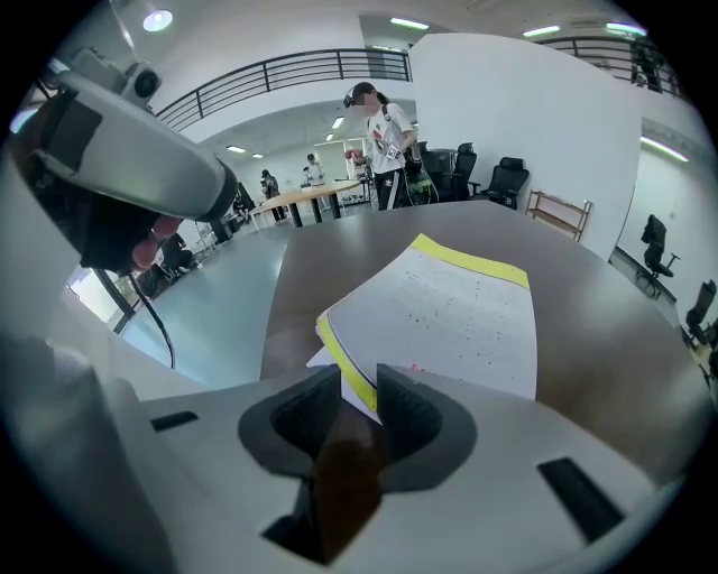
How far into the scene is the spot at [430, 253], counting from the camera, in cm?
About 28.2 cm.
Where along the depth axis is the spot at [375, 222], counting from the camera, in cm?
About 46.0 cm.
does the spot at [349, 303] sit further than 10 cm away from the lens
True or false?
True.
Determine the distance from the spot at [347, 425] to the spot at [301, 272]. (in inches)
About 10.0 in.
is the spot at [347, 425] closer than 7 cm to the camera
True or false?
False.
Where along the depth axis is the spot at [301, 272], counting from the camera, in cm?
About 30.5 cm.
